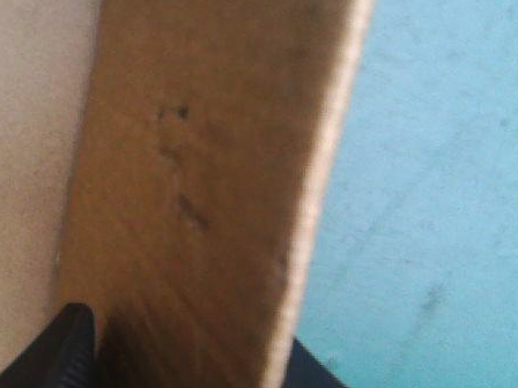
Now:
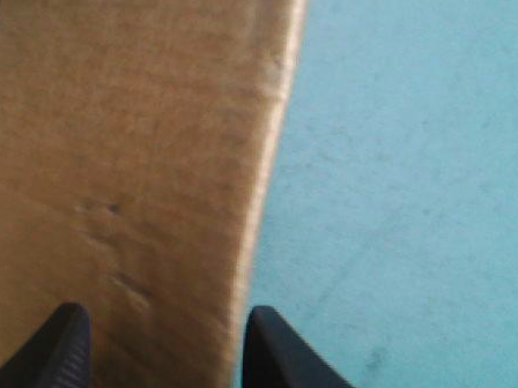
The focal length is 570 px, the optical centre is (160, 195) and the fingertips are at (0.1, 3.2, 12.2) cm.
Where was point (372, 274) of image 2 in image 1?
[434, 199]
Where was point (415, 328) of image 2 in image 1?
[481, 263]
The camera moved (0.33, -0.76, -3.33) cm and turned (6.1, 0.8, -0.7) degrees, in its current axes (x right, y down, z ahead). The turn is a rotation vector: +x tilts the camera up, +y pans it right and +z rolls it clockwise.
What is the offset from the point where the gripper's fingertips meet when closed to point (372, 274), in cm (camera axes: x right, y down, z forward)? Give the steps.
Same point in image 1: (434, 199)
Lens distortion: small
Corrected for the turn = (434, 199) rotated by (-6.1, -0.8, 0.7) degrees = (426, 263)
Shift in x = 426 - 372 = 54 px
Pixels from centre = 426 - 160 = 266 px
Depth = (focal length · move right - pixels from centre · move ahead) / shift = (570 · 0.33 - 266 · (-3.33)) / 54 = (188.1 - (-885.78)) / 54 = 1073.88 / 54 = 19.9 cm
Right of the camera = (x - centre x) · depth / focal length = (372 - 160) · 19.9 / 570 = 7.4 cm
Down from the camera = (y - centre y) · depth / focal length = (274 - 195) · 19.9 / 570 = 2.8 cm
Offset = (right, down, depth) - fingertips = (7.4, 2.8, 19.9) - (0.1, 3.2, 12.2) = (7.3, -0.4, 7.7) cm
Would closing now pinch that exact spot? no
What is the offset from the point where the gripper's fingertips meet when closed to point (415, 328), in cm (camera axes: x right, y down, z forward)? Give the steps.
Same point in image 1: (481, 263)
Lens distortion: small
Corrected for the turn = (481, 263) rotated by (-6.1, -0.8, 0.7) degrees = (475, 329)
Shift in x = 475 - 415 = 60 px
Pixels from centre = 475 - 160 = 315 px
Depth = (focal length · move right - pixels from centre · move ahead) / shift = (570 · 0.33 - 315 · (-3.33)) / 60 = (188.1 - (-1048.95)) / 60 = 1237.05 / 60 = 20.6 cm
Right of the camera = (x - centre x) · depth / focal length = (415 - 160) · 20.6 / 570 = 9.2 cm
Down from the camera = (y - centre y) · depth / focal length = (328 - 195) · 20.6 / 570 = 4.8 cm
Offset = (right, down, depth) - fingertips = (9.2, 4.8, 20.6) - (0.1, 3.2, 12.2) = (9.1, 1.6, 8.4) cm
Would closing now pinch that exact spot? no
